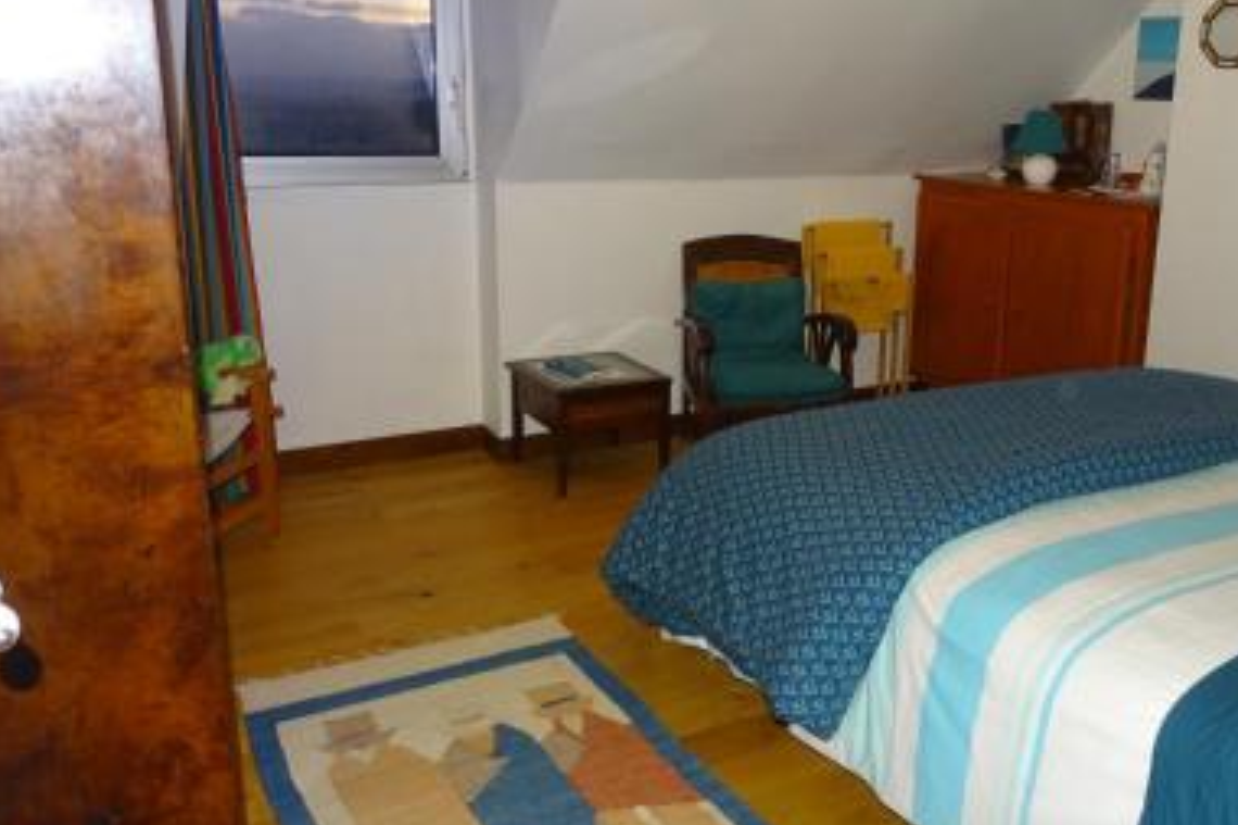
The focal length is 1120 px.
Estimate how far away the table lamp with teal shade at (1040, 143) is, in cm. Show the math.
Edge pixels: (1050, 107), (1029, 187)
Real span ≈ 33.0 cm
Apparent span = √((1050 - 1029)² + (187 - 107)²) = 83 px
Depth = focal length · real span / apparent span = 1120 · 33.0 / 83 = 445.3 cm
